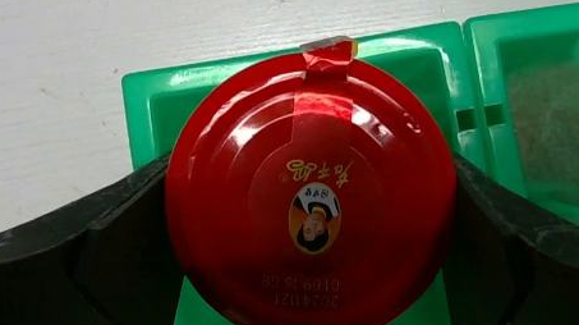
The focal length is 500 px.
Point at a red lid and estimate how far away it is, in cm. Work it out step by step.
Pixel: (311, 187)
Edges: (208, 96), (413, 301)
Size in pixels = √((413 - 208)² + (301 - 96)²) = 290 px
Physical size ≈ 6.5 cm
Distance from the camera = focal length · physical size / size in pixels = 500 · 6.5 / 290 = 11.2 cm
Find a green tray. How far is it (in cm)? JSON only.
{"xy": [455, 71], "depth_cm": 17.5}
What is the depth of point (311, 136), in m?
0.109
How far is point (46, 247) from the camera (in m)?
0.073
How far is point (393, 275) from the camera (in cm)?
11.1
